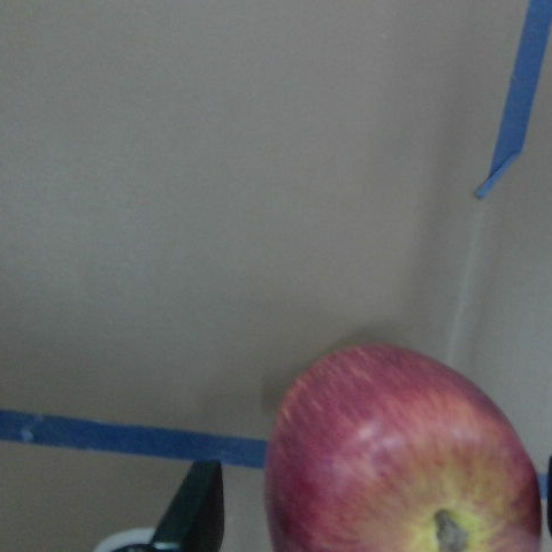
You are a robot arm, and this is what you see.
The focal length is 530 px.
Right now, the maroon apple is 32 mm from the gripper tips.
